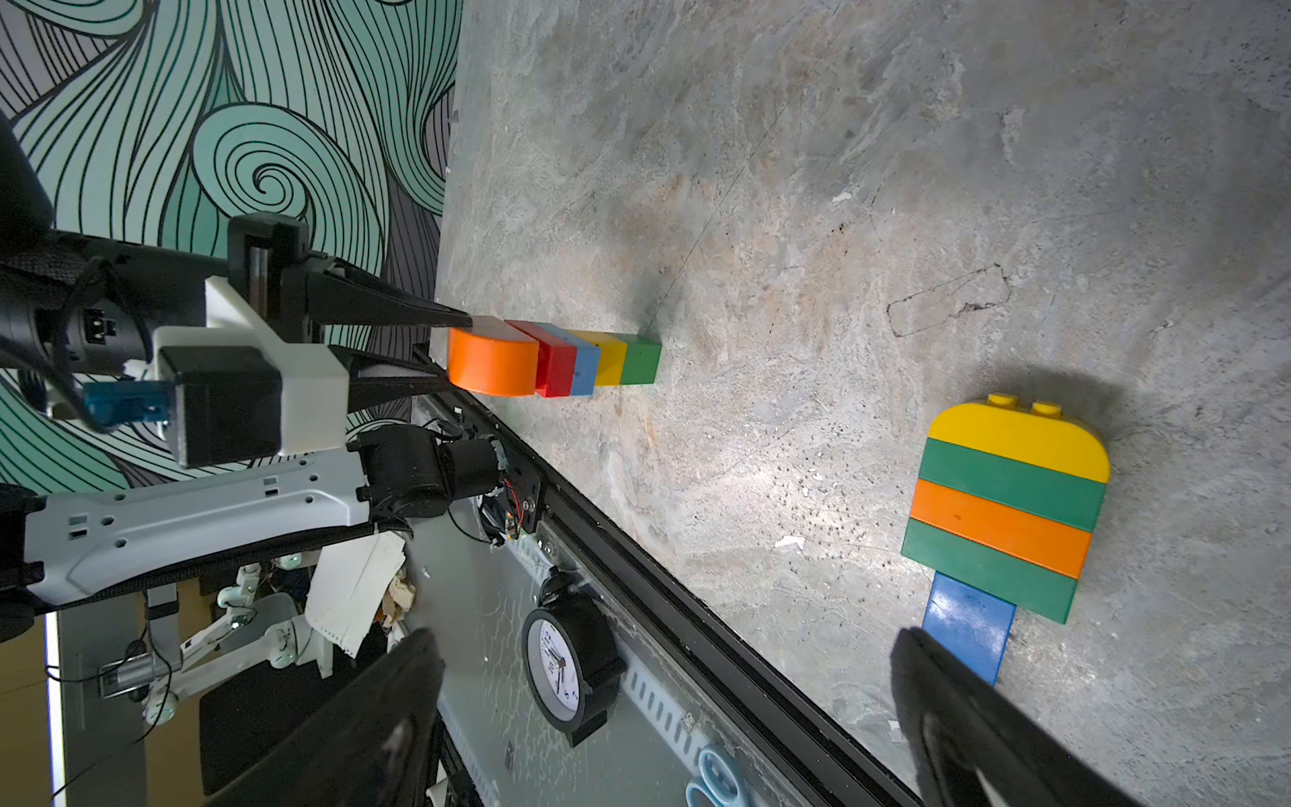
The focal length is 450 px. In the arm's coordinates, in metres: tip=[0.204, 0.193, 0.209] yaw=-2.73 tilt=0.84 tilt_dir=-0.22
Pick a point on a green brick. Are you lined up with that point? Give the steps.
Green brick: at (1037, 590)
Going straight down, the gripper lands at: (914, 497)
Offset right in the image ≈ 0.054 m
Offset up in the image ≈ -0.024 m
Image right, in the arm's axes = (cos(yaw), sin(yaw)) = (cos(-2.73), sin(-2.73)) = (-0.916, -0.400)
Image up, in the arm's axes = (-sin(yaw), cos(yaw)) = (0.400, -0.916)
Move = offset right × image right + offset up × image up = 0.054 × (-0.916, -0.400) + (-0.024) × (0.400, -0.916) = (-0.059, 0.000) m
Goal = tip + move = (0.204, 0.193) + (-0.059, 0.000) = (0.145, 0.193) m
Distance to move = √((-0.059)² + 0.000²) = 0.059 m
Lined up (within 0.02 m)? 0.059 ≥ 0.02, so no
